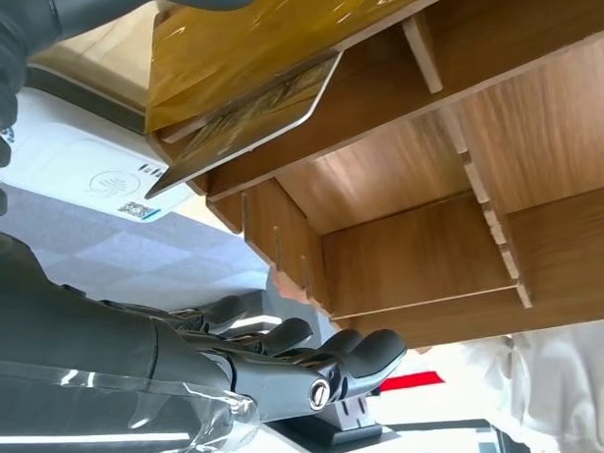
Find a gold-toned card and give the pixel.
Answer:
(255,111)

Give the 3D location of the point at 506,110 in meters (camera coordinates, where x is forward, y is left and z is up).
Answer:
(0.189, -0.090, 0.051)

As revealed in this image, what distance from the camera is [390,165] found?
217 mm

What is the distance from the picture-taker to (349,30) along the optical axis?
0.124 metres

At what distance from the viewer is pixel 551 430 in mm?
658

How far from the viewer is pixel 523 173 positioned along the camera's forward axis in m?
0.211

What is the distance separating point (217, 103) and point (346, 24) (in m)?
0.051

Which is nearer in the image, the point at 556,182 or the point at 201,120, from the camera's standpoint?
the point at 201,120

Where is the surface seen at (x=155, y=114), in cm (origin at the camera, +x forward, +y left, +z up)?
(16.4, 5.7, 4.4)

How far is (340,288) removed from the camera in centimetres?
24.1

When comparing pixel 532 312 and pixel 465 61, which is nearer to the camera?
pixel 465 61

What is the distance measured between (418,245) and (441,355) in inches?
20.90

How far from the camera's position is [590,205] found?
0.211m

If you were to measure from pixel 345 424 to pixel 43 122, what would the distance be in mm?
1204

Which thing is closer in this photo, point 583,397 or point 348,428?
point 583,397

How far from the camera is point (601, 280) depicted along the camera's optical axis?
7.81 inches

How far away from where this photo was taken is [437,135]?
0.201 metres

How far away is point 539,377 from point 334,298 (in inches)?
23.52
